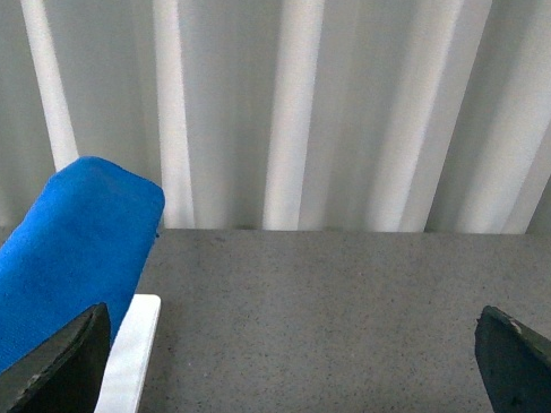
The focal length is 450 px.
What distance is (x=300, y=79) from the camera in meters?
0.55

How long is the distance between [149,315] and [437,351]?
304 mm

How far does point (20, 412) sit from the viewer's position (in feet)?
0.21

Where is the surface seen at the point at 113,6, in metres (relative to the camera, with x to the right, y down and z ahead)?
(-0.189, -0.234, 0.524)

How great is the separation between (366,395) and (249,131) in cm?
36.4

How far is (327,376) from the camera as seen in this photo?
427mm

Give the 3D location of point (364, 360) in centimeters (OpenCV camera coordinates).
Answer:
(8.9, 15.4, 44.9)

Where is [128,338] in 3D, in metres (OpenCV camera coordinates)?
(-0.149, 0.134, 0.441)

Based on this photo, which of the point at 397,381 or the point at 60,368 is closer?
the point at 60,368

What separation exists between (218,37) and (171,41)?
56 mm

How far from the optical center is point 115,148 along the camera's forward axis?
0.60 metres

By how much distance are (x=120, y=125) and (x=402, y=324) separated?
0.43 m

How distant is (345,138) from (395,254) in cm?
17.2

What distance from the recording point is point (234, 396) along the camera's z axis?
398 mm

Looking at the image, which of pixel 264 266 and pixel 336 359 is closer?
pixel 336 359

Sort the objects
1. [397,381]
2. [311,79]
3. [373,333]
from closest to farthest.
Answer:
1. [397,381]
2. [373,333]
3. [311,79]

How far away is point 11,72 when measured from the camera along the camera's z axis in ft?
1.80

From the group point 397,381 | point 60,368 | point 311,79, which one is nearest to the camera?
point 60,368

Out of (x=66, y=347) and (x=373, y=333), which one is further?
(x=373, y=333)

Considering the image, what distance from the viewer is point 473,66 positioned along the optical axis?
594mm

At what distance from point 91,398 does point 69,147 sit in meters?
0.54

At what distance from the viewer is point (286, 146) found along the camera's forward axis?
23.42 inches

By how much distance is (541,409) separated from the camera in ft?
0.27
